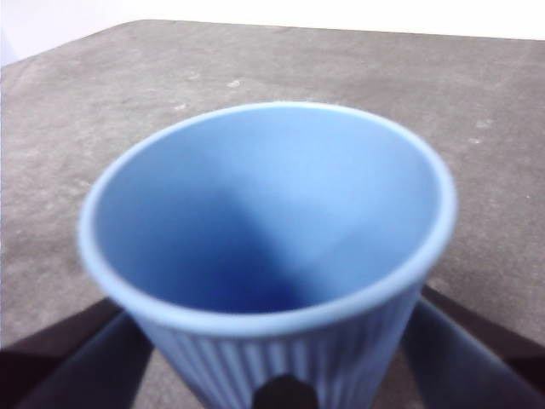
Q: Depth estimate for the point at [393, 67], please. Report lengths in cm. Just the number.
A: 42
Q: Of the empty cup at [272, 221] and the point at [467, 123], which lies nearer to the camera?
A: empty cup at [272, 221]
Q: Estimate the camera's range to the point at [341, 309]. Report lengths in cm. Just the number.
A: 6
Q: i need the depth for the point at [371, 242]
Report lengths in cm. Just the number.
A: 12
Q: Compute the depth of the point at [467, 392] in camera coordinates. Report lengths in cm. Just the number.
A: 9
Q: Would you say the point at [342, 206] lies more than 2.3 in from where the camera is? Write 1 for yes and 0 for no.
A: 1
